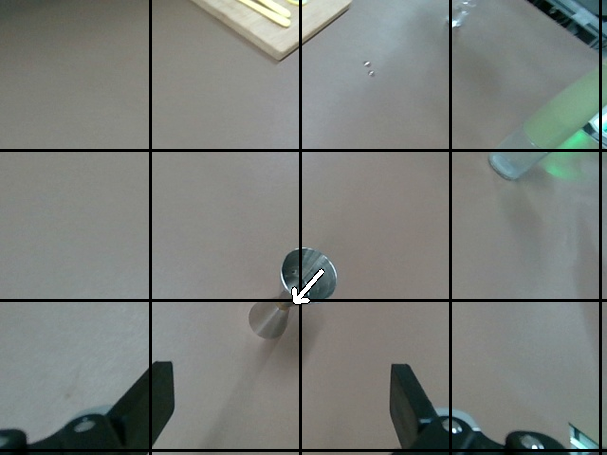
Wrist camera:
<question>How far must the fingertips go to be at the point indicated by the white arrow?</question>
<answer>12.3 cm.</answer>
